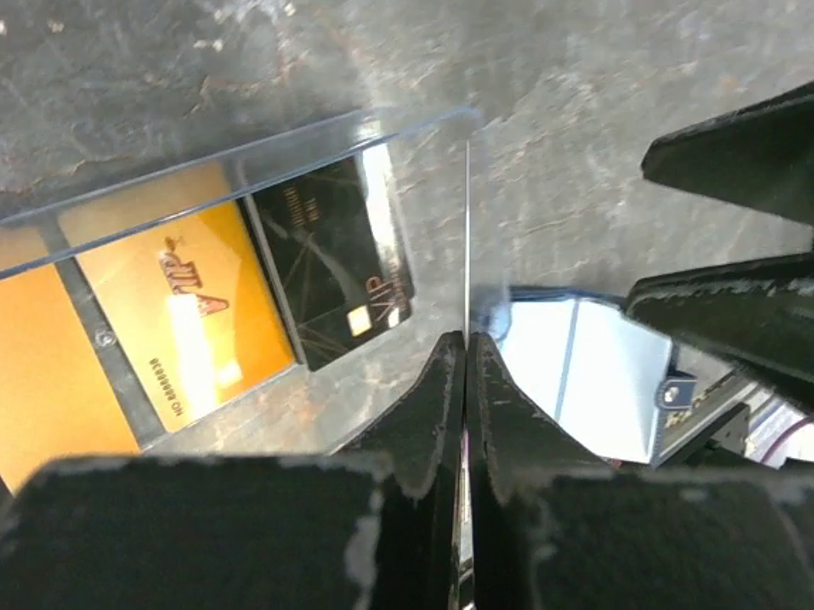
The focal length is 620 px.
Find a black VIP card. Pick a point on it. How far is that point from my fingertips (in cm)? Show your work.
Where the fingertips would meet: at (466, 348), depth ≈ 14.9 cm
Black VIP card: at (329, 212), depth ≈ 23.5 cm
Ahead = object depth - fingertip depth = 23.5 - 14.9 = 8.6 cm
Right of the fingertips ≈ -5.4 cm
Down from the fingertips ≈ -4.1 cm
Straight-line distance = √(ahead² + right² + down²) = √(8.6² + (-5.4)² + (-4.1)²) = 11.0 cm
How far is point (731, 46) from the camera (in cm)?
46.1
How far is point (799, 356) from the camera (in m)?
0.146
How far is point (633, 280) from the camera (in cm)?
43.1
